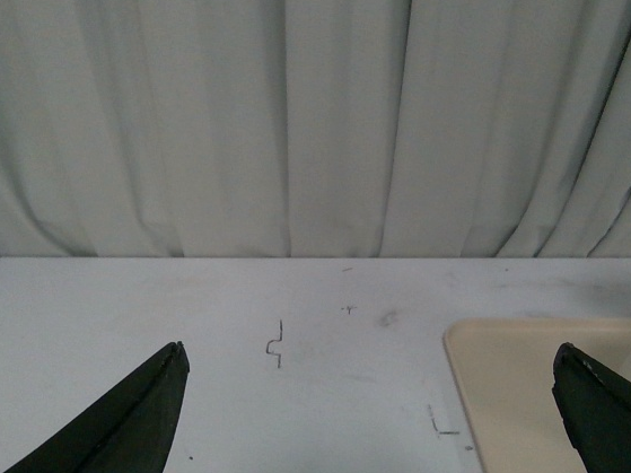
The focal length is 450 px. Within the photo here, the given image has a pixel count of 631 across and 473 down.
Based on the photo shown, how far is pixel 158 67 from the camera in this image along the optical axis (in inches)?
17.97

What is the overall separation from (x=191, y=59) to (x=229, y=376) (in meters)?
0.31

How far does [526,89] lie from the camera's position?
0.48 metres

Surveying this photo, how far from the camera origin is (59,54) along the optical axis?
451 mm

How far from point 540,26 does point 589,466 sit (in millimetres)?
469

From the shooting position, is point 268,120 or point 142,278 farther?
point 142,278

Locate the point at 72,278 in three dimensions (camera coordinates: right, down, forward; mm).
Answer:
(-312, 54, 578)

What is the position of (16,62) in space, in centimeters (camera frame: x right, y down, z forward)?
(-30.6, -17.8, 46.6)

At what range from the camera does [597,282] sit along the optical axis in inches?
22.19

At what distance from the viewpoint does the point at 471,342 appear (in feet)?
1.53

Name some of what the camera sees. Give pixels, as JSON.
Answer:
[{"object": "plate", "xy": [523, 392]}]

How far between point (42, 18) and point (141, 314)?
1.023 feet

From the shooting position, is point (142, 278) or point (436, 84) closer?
point (436, 84)

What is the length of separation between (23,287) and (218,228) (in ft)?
0.83

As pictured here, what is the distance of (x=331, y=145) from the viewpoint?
50.5cm

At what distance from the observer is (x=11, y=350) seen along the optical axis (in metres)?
0.47

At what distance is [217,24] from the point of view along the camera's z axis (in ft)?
1.44
